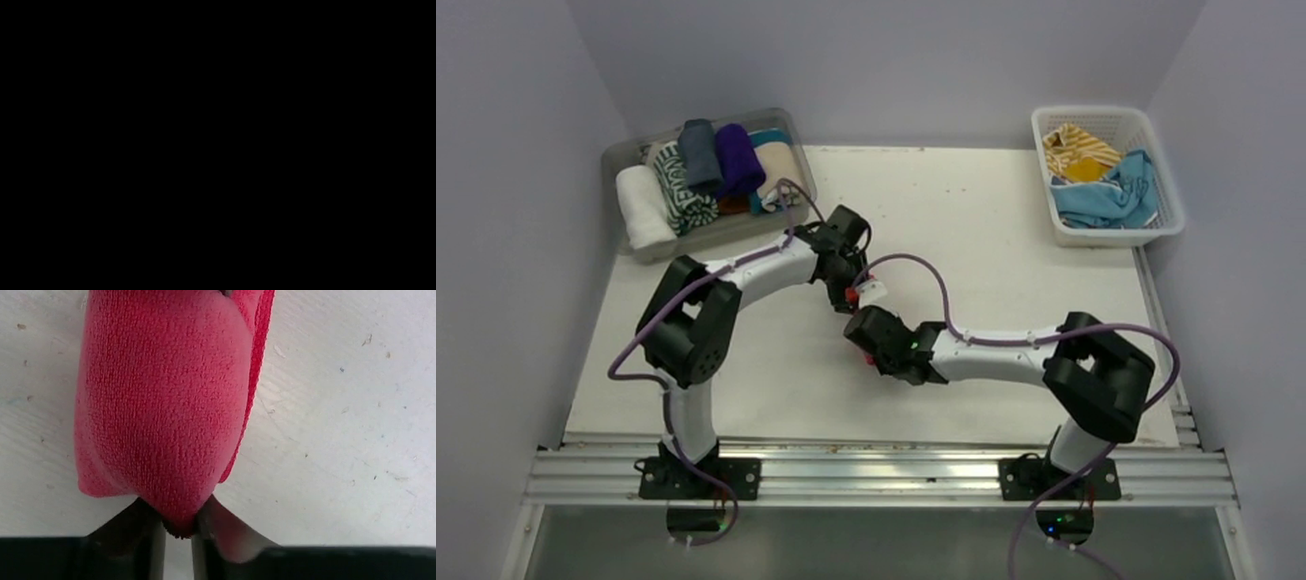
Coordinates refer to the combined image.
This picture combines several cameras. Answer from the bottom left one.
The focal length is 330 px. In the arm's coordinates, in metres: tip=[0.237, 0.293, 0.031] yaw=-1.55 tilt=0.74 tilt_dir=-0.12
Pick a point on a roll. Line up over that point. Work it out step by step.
Roll: pixel (161, 381)
Spot straight below the gripper: (177, 484)
Offset right in the picture ~ -0.011 m
Offset up in the picture ~ 0.043 m
Picture right, in the arm's axes = (cos(yaw), sin(yaw)) = (cos(-1.55), sin(-1.55)) = (0.021, -1.000)
Picture up, in the arm's axes = (-sin(yaw), cos(yaw)) = (1.000, 0.021)
Move = offset right * picture right + offset up * picture up = -0.011 * (0.021, -1.000) + 0.043 * (1.000, 0.021) = (0.043, 0.012) m
Goal = tip + move = (0.237, 0.293) + (0.043, 0.012) = (0.280, 0.305) m
Length of the move = sqrt(0.043**2 + 0.012**2) = 0.045 m
Lined up already (within 0.02 m)? 0.045 >= 0.02, so no
